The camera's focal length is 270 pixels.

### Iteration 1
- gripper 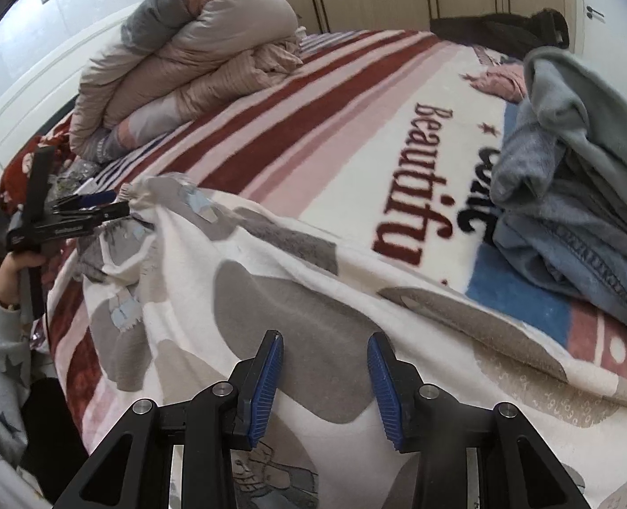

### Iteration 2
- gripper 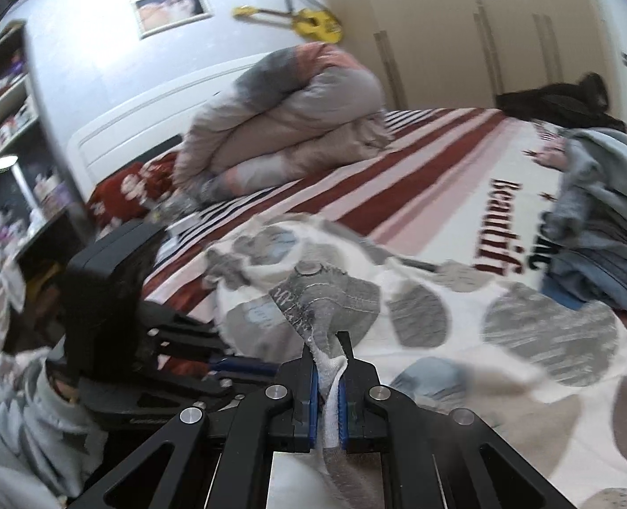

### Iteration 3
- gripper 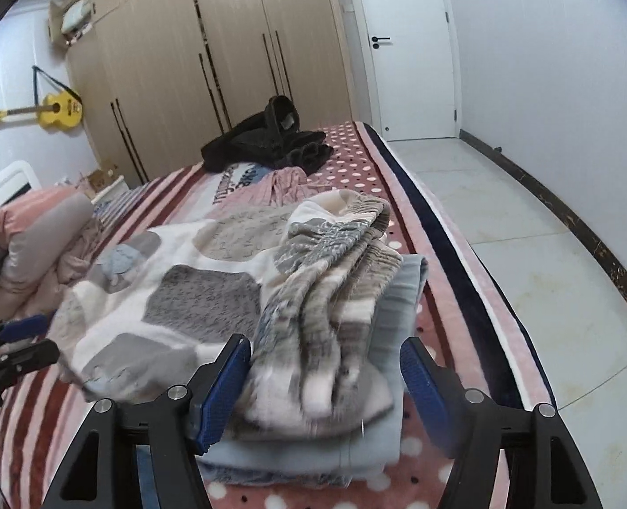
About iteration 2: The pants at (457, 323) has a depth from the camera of 15.7 cm.
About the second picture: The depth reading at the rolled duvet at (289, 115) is 62.0 cm.
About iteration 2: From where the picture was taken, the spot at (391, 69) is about 175.7 cm away.
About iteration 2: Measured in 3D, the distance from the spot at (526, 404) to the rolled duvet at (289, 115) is 69.9 cm.
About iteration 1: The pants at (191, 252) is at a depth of 17.8 cm.
